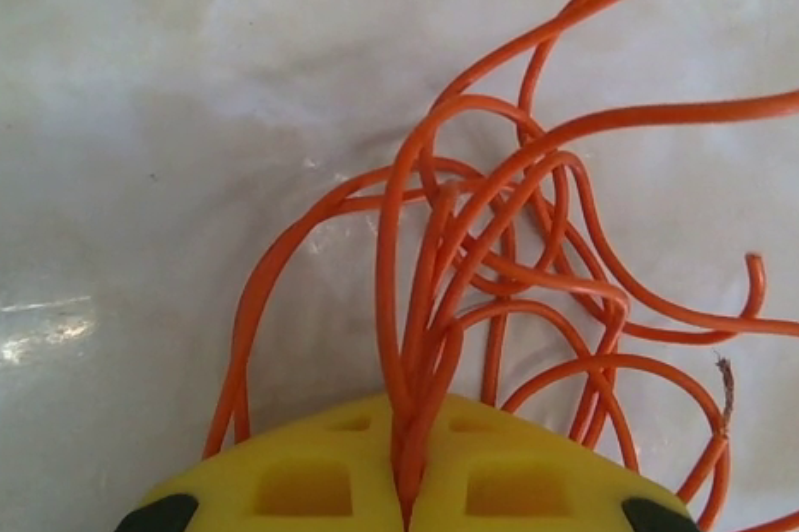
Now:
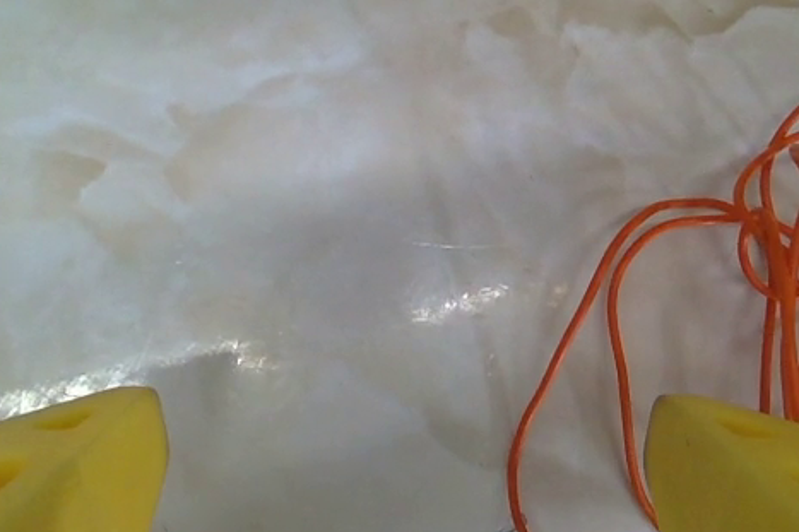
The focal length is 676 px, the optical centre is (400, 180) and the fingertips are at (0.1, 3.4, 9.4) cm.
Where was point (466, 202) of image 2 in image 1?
[36, 231]
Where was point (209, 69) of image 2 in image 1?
out of view
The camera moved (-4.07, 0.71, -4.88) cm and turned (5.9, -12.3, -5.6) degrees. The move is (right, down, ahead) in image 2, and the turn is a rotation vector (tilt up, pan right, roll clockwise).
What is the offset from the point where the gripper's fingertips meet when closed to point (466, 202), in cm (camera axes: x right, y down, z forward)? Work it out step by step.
Match in image 1: (36, 231)
Lens distortion: small
Corrected for the turn = (36, 231) rotated by (-5.9, 12.3, 5.6) degrees = (197, 268)
Parallax in x = 197 - 466 = -269 px
Pixels from centre = 197 - 400 = -203 px
Depth = (focal length * move right - pixels from centre * move ahead) / parallax = (676 * (-4.07) - (-203) * (-4.88)) / (-269) = (-2751.32 - 990.64) / (-269) = -3741.96 / (-269) = 13.9 cm
Right of the camera = (x - centre x) * depth / focal length = (466 - 400) * 13.9 / 676 = 1.4 cm
Down from the camera = (y - centre y) * depth / focal length = (202 - 180) * 13.9 / 676 = 0.5 cm
Offset = (right, down, depth) - fingertips = (1.4, 0.5, 13.9) - (0.1, 3.4, 9.4) = (1.3, -2.9, 4.5) cm
If I closed now, would that point be between the fingertips? no
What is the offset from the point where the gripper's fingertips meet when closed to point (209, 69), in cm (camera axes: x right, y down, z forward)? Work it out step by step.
Match in image 1: out of view, so can't triangulate
Depth: about 14.0 cm
Right of the camera = (x - centre x) * depth / focal length = (209 - 400) * 14.0 / 676 = -4.0 cm
Down from the camera = (y - centre y) * depth / focal length = (69 - 180) * 14.0 / 676 = -2.3 cm
Offset = (right, down, depth) - fingertips = (-4.0, -2.3, 14.0) - (0.1, 3.4, 9.4) = (-4.1, -5.7, 4.6) cm
If I closed now, would that point be between the fingertips? no
